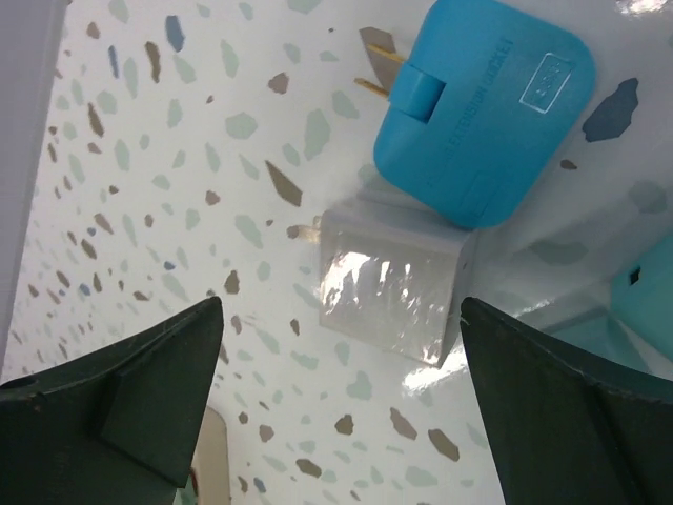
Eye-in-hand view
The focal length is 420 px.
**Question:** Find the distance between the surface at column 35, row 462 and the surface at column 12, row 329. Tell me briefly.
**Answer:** Around 22 inches.

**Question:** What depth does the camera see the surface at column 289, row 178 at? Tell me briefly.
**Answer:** 8 inches from the camera.

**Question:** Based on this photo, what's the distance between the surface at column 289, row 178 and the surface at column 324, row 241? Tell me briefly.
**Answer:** Roughly 2 inches in a straight line.

